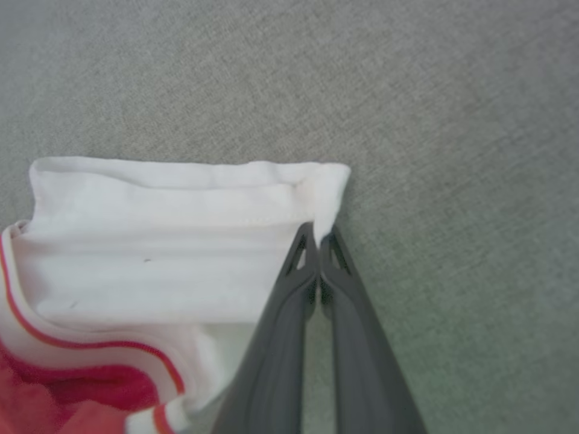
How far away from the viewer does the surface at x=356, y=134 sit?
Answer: Around 10.7cm.
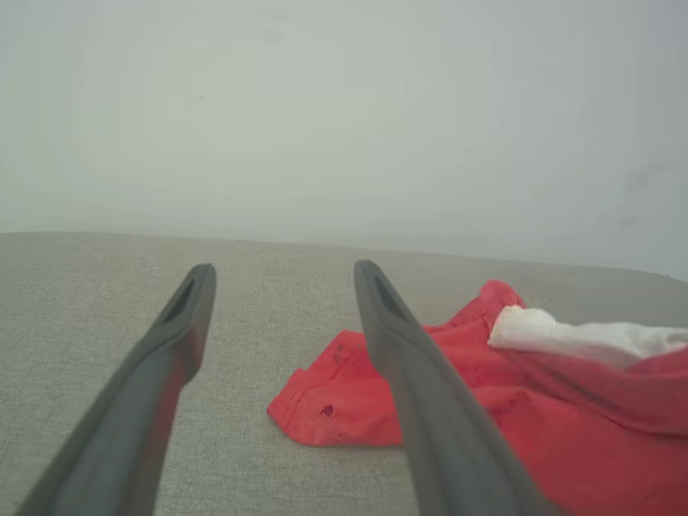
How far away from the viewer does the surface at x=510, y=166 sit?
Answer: Around 66.7cm.
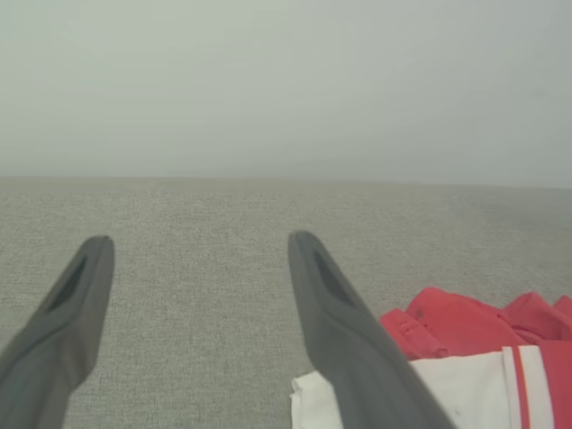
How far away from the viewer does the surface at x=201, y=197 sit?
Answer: Around 42.5cm.
